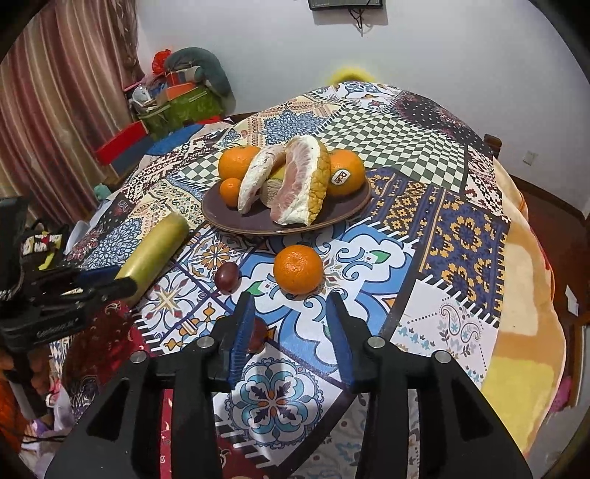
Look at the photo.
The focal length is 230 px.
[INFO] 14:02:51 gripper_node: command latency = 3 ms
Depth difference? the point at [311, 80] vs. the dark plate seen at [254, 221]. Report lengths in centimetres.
roughly 90.7 centimetres
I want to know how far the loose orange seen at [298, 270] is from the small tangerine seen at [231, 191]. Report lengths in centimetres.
roughly 13.1 centimetres
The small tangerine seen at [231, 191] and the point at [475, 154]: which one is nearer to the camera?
the small tangerine seen at [231, 191]
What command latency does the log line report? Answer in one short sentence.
The log line reports a command latency of 3 ms.
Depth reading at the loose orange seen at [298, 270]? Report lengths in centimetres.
roughly 15.4 centimetres
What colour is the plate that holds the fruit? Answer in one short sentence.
The plate is dark brown.
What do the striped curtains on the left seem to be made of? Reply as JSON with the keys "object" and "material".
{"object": "curtains", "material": "fabric"}
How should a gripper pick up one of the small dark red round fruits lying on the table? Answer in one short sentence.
Close the fingers slowly and gently so the soft fruit isn't crushed or sent rolling away.
